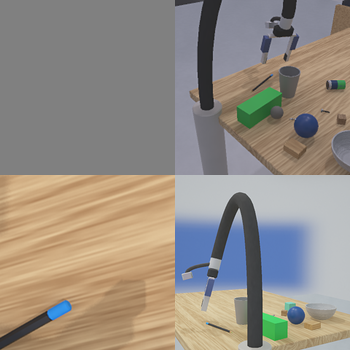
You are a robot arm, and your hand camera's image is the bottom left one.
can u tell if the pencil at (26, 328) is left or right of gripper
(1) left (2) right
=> (1) left
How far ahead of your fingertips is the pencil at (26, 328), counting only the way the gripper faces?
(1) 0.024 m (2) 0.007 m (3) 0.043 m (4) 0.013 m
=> (3) 0.043 m
